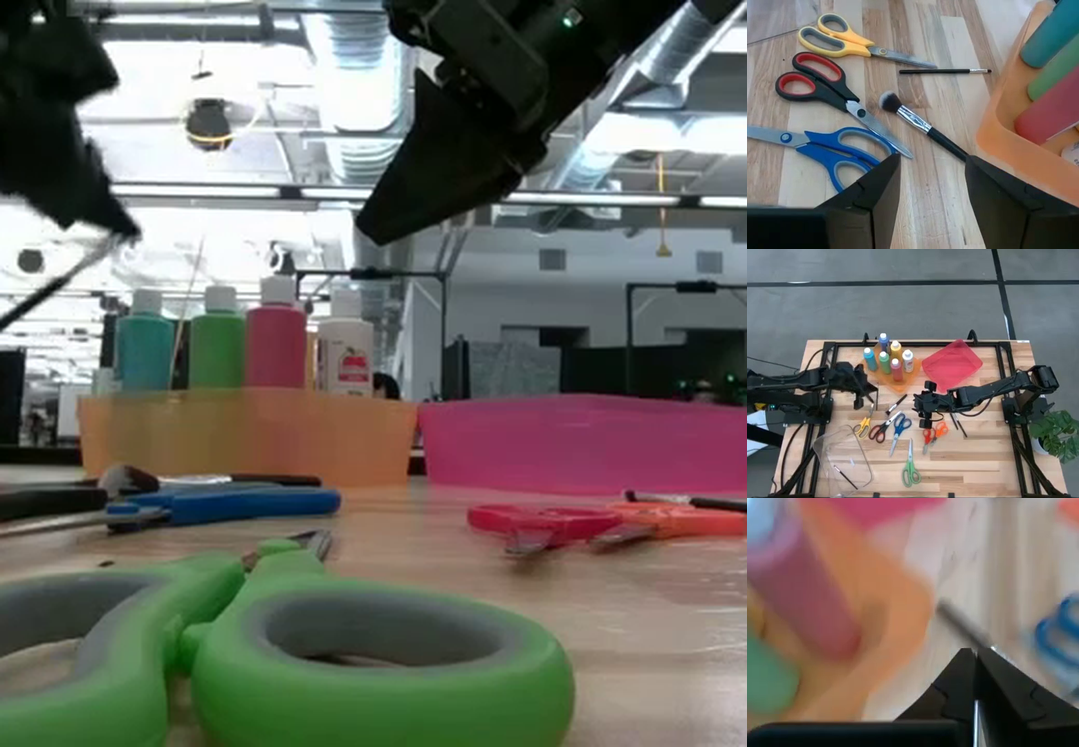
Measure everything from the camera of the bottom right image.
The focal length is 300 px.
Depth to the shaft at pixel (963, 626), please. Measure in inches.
11.2 inches.

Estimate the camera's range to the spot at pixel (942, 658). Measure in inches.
10.8 inches.

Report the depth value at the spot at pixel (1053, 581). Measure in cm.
30.1 centimeters.

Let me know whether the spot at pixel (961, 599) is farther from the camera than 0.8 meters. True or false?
false

